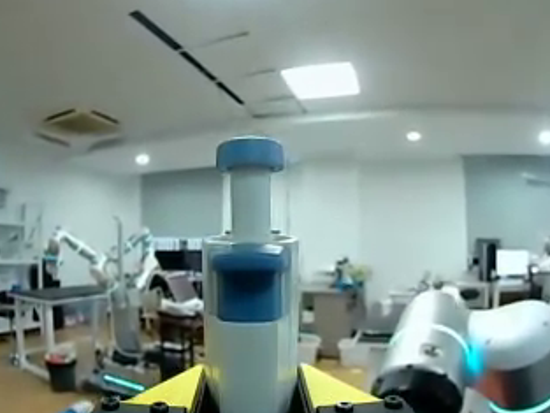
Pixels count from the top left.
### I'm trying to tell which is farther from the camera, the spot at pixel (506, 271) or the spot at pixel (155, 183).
The spot at pixel (155, 183)

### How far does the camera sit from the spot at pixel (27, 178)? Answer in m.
4.24 m

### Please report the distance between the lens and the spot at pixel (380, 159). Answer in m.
5.18 m

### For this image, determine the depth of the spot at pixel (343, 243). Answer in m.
5.16 m

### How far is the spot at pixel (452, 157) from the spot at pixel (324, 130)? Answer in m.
2.12 m

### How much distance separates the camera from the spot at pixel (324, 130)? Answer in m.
4.24 m

